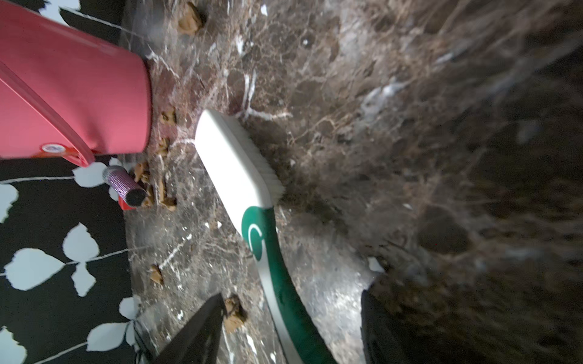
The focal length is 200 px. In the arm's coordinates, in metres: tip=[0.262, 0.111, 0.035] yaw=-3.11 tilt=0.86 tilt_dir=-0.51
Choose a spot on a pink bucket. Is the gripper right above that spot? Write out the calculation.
Pink bucket: at (79, 94)
Where the gripper would land: (324, 282)
Offset right in the picture ≈ -0.318 m
Offset up in the picture ≈ 0.151 m
Picture right, in the arm's axes = (cos(yaw), sin(yaw)) = (cos(-3.11), sin(-3.11)) = (-1.000, -0.032)
Picture up, in the arm's axes = (-sin(yaw), cos(yaw)) = (0.032, -1.000)
Move = offset right × picture right + offset up × picture up = -0.318 × (-1.000, -0.032) + 0.151 × (0.032, -1.000) = (0.323, -0.141) m
Goal = tip + move = (0.262, 0.111) + (0.323, -0.141) = (0.585, -0.030) m
Length of the move = √(0.323² + (-0.141)²) = 0.352 m
Lined up (within 0.02 m)? 0.352 ≥ 0.02, so no
